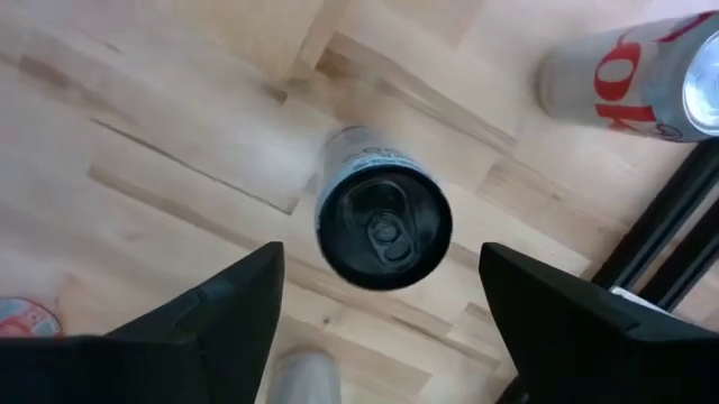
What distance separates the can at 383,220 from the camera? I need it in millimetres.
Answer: 147 mm.
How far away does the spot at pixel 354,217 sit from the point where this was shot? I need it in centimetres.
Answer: 14.6 cm.
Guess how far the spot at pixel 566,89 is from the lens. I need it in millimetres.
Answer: 250 mm.
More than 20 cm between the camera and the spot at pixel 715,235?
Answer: Yes.
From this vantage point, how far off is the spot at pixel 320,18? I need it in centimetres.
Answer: 25.7 cm.
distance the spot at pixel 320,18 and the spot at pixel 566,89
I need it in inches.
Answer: 7.0 in.
